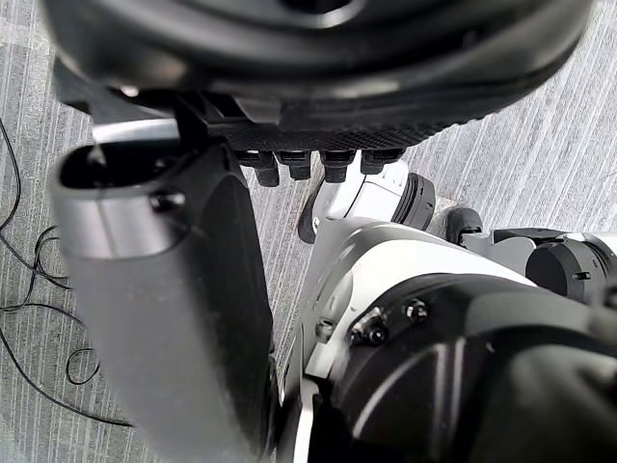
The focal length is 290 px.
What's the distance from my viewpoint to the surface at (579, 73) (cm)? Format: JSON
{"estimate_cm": 59.3}
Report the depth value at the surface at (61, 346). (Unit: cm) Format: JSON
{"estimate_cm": 74.4}
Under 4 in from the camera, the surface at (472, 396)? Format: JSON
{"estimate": true}
